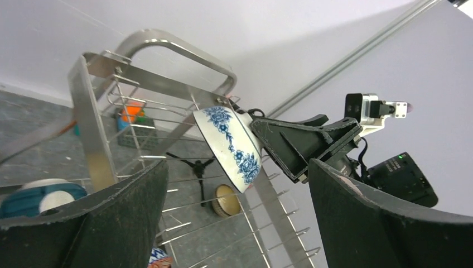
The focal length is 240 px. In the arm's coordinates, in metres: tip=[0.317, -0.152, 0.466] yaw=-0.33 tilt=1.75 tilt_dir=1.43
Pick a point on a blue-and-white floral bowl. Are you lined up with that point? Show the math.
Blue-and-white floral bowl: at (233, 143)
Spot straight below the gripper: below the image
Gap right in the image ~ 0.036 m
Gap up in the image ~ 0.092 m
Image right, in the arm's axes = (cos(yaw), sin(yaw)) = (cos(-0.33), sin(-0.33)) = (0.946, -0.324)
Image up, in the arm's axes = (-sin(yaw), cos(yaw)) = (0.324, 0.946)
Move = gap right * image right + gap up * image up = 0.036 * (0.946, -0.324) + 0.092 * (0.324, 0.946) = (0.064, 0.075) m
Goal = tip + move = (0.317, -0.152) + (0.064, 0.075) = (0.381, -0.077) m
Length of the move = sqrt(0.064**2 + 0.075**2) = 0.099 m
Lined up (within 0.02 m)? 0.099 >= 0.02, so no
